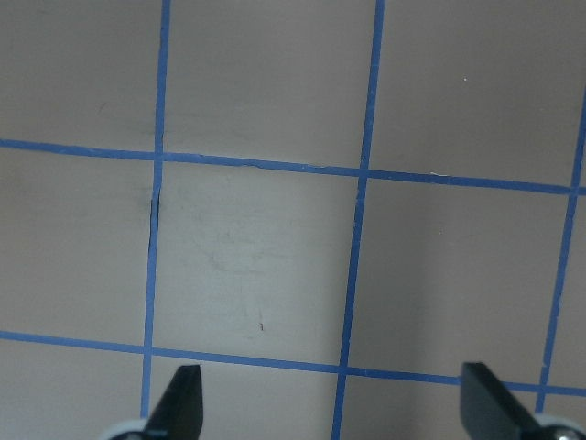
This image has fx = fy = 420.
### Does the camera see the table @ column 457, row 83 from a shorter distance than point column 518, row 423? Yes or no?
No.

### How far off is point column 208, row 253 from whoever took this picture?
50.8 centimeters.

### depth of point column 277, row 227
50.2 centimeters.

### What's the straight distance from the table @ column 457, row 83 over to point column 208, row 253?
34.8 centimeters.

